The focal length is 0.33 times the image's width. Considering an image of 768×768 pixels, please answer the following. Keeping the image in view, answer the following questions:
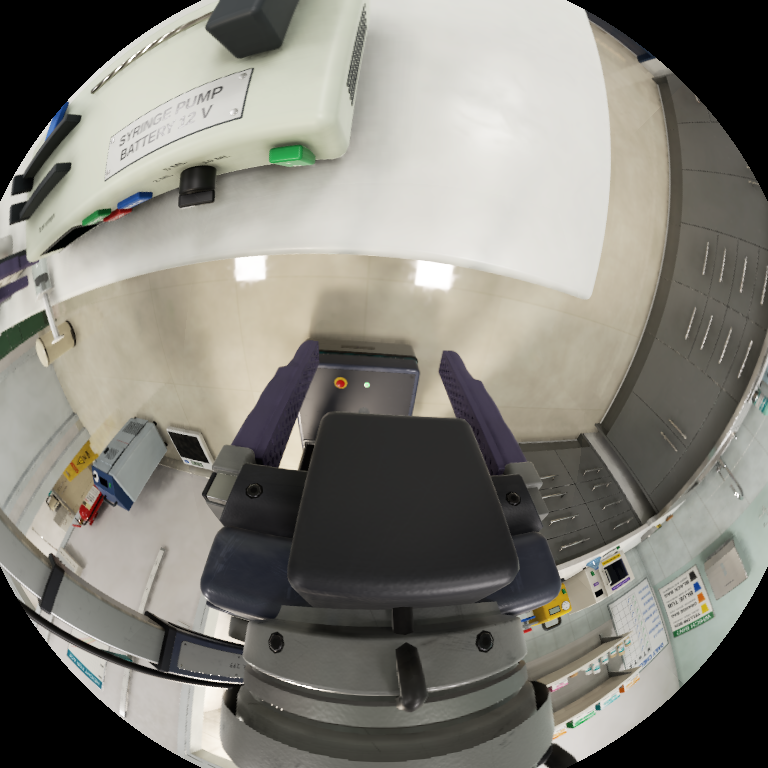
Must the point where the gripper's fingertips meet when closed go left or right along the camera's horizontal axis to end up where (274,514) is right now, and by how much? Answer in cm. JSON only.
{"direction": "left", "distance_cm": 2.3}

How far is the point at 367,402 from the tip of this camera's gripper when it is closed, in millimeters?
830

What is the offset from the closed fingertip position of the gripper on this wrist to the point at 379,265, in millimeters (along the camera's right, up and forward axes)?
(-16, 458, 788)

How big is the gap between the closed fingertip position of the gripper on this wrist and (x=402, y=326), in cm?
96.3

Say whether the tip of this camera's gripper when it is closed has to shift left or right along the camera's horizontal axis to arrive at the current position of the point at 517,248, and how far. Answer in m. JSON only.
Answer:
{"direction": "right", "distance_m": 0.102}

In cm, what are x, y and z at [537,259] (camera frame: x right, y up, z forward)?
(11.9, 9.6, 15.7)

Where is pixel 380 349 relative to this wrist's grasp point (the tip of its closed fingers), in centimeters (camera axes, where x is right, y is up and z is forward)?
(-1.2, 12.2, 87.0)

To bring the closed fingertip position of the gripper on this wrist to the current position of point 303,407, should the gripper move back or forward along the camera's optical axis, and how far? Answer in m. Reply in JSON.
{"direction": "forward", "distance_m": 0.832}

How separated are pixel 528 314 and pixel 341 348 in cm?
88.3

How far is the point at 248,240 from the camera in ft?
0.485

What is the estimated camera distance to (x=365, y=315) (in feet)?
3.506

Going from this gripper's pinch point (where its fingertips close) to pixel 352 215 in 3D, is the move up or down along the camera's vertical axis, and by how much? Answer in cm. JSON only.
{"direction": "up", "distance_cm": 9.4}

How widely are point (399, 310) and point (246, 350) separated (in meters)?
0.764

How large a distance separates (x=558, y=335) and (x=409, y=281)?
837 millimetres

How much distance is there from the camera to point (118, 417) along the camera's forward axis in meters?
1.392

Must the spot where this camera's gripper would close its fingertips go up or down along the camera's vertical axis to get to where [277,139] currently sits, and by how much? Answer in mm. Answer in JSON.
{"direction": "up", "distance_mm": 96}

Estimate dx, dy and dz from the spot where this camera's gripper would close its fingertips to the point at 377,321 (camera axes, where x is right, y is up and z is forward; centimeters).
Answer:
(-2.6, 25.2, 91.6)

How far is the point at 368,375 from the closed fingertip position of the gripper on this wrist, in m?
0.761

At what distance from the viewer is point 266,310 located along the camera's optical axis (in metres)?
1.036

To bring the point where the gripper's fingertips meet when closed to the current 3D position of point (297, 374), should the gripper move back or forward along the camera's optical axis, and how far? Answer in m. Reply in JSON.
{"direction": "back", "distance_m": 0.045}
